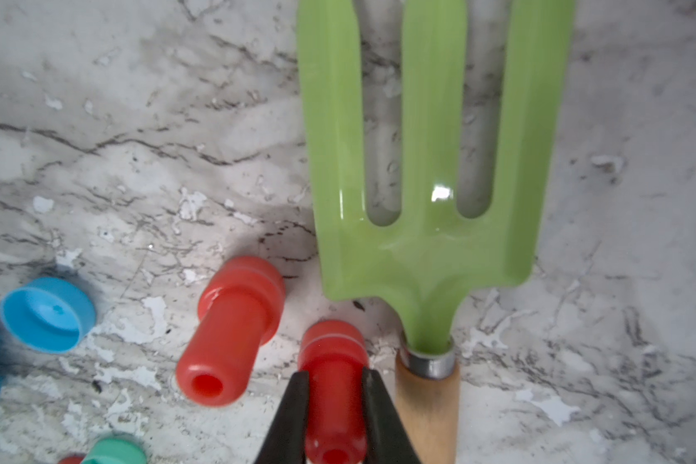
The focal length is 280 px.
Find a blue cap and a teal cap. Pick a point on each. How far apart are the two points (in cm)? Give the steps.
Blue cap: at (47, 312), depth ≈ 10.4 cm
Teal cap: at (116, 461), depth ≈ 12.8 cm
Offset in the image plane ≈ 7.1 cm
Depth offset = 12.8 - 10.4 = 2.4 cm
Distance = √(offset in the image plane² + depth offset²) = √(7.1² + 2.4²) = 7.5 cm
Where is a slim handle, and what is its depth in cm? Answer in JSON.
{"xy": [427, 399], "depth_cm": 9.4}
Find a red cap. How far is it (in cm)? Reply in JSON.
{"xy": [241, 303], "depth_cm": 8.1}
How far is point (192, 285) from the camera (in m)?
0.102
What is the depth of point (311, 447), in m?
0.073
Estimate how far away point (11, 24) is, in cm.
7.3
